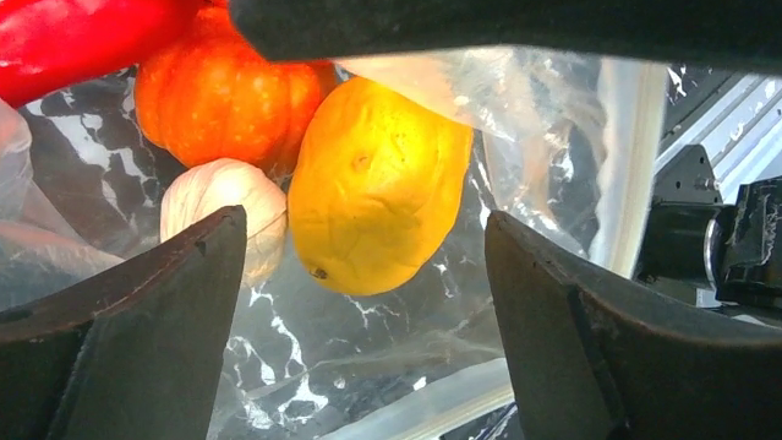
If the white garlic bulb were nudged toward the picture's centre line, which way would it travel, right or left? right
If your gaze crosses the photo side to side and lands on the white garlic bulb earlier than the yellow fruit at (375, 193), which edge is it heading toward, right or left? right
